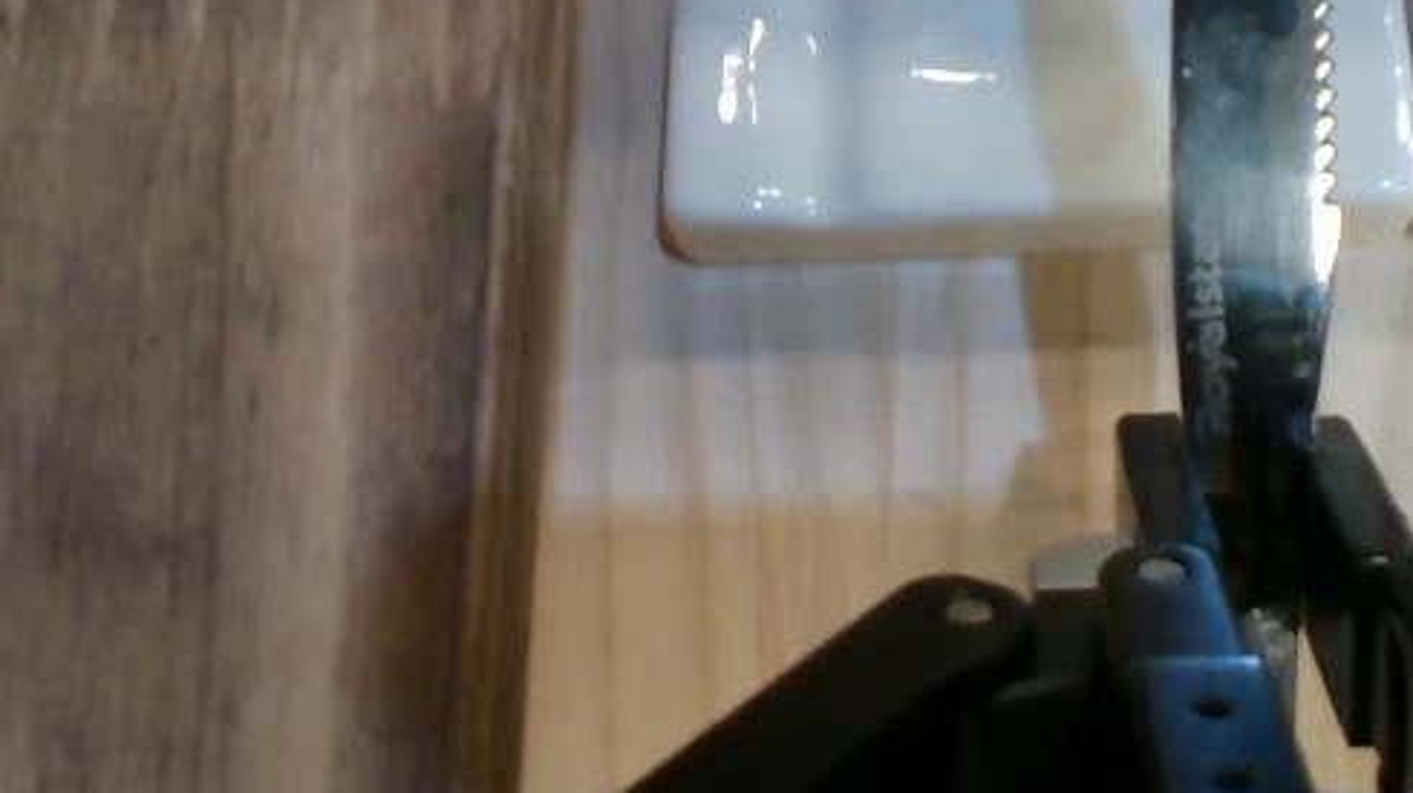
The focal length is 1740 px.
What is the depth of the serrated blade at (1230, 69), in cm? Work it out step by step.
Physical size ≈ 1.5 cm
Edges: (1174, 71), (1326, 66)
Apparent size = √((1326 - 1174)² + (71 - 66)²) = 152 px
Depth = focal length · physical size / apparent size = 1740 · 1.5 / 152 = 17.2 cm
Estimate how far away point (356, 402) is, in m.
0.149
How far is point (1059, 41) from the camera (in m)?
0.247
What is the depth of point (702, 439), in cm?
25.6
